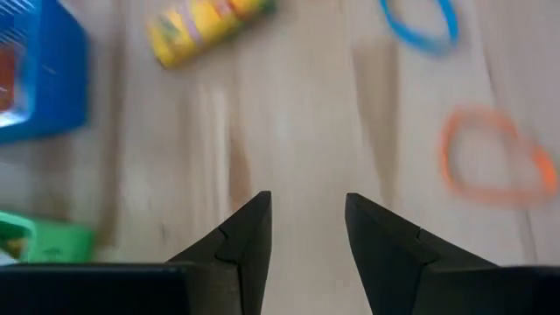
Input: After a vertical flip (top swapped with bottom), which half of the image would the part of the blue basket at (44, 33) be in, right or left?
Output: Left.
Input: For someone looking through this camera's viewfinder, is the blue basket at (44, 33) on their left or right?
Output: Left.
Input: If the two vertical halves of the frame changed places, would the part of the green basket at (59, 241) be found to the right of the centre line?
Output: Yes.
